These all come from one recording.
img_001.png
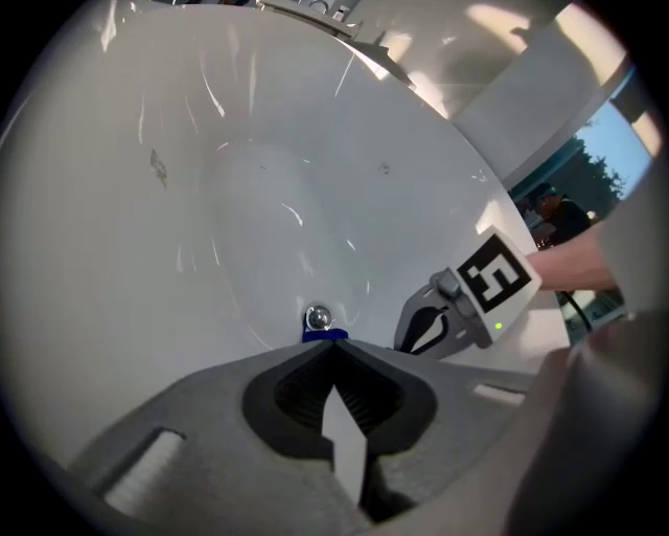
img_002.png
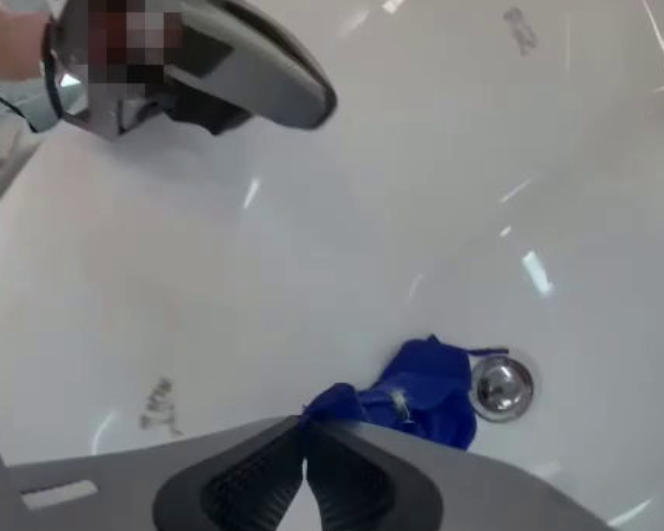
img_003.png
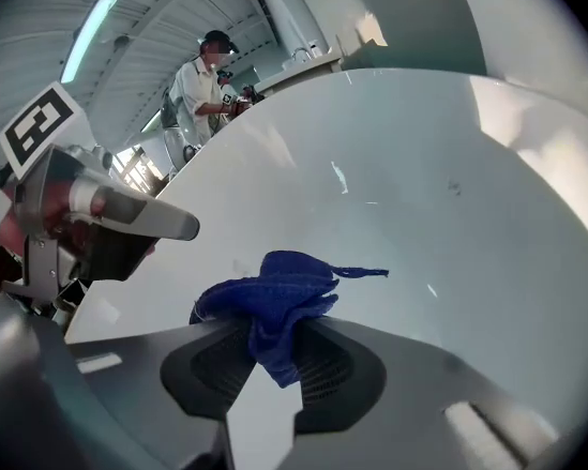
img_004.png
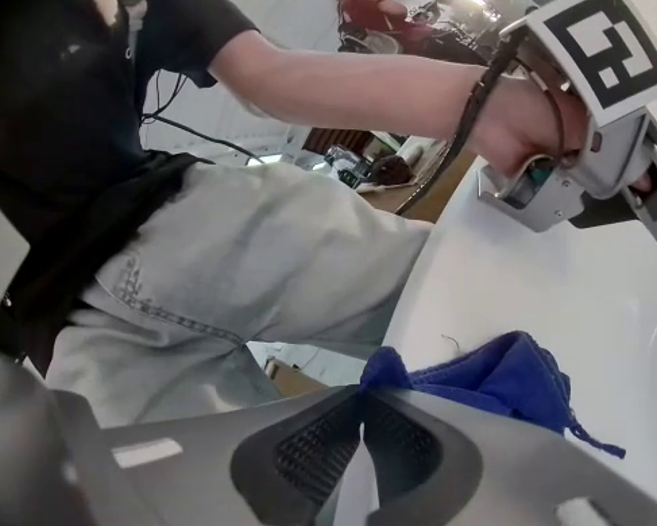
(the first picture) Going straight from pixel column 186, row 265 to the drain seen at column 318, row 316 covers 0.36 meters.
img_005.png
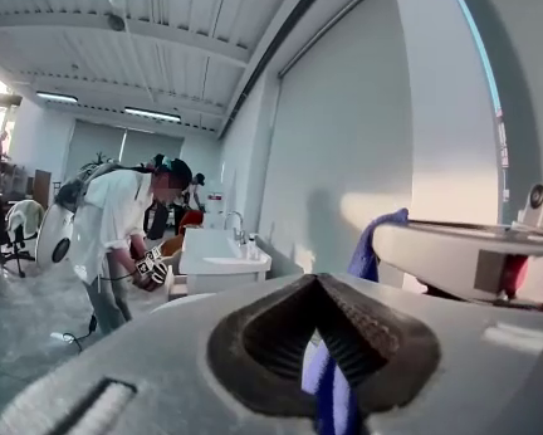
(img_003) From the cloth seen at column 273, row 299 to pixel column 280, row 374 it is 0.07 meters.
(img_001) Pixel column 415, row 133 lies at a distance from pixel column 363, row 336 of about 0.54 meters.
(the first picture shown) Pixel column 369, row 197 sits 0.41 meters from the camera.
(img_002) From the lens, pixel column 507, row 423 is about 0.17 meters away.
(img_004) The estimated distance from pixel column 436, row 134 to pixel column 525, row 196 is 0.08 meters.
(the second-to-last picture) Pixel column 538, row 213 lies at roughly 0.10 meters from the camera.
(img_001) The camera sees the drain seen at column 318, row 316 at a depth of 0.37 meters.
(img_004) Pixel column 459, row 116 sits 0.11 meters from the camera.
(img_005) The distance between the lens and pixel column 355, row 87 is 0.75 meters.
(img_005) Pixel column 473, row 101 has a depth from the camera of 0.19 meters.
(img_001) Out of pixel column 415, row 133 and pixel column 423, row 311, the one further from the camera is pixel column 415, row 133.
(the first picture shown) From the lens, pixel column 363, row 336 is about 0.38 meters away.
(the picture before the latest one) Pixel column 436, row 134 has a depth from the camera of 0.12 meters.
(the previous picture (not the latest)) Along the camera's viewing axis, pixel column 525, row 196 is 0.11 meters out.
